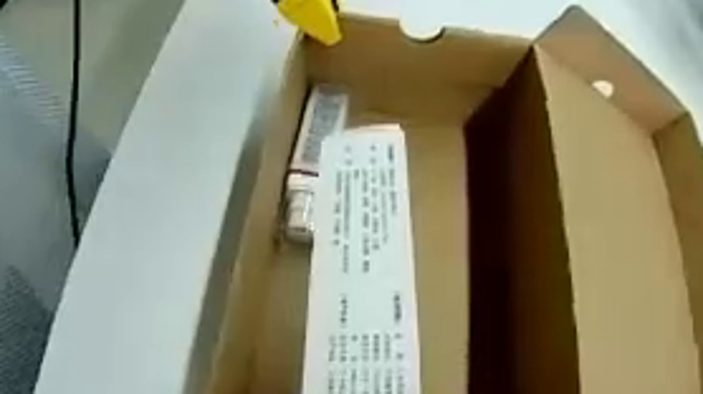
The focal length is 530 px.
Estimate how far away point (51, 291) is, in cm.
33.5
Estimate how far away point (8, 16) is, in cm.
159.9
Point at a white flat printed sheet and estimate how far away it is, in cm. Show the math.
Location: (360, 309)
Edge pixels: (307, 320), (415, 320)
Span in the image = 415 − 307 = 108 px
Physical span ≈ 2.7 cm
Depth = focal length × physical span ÷ span in the image = 530 × 2.7 ÷ 108 = 13.2 cm
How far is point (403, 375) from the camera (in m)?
0.116
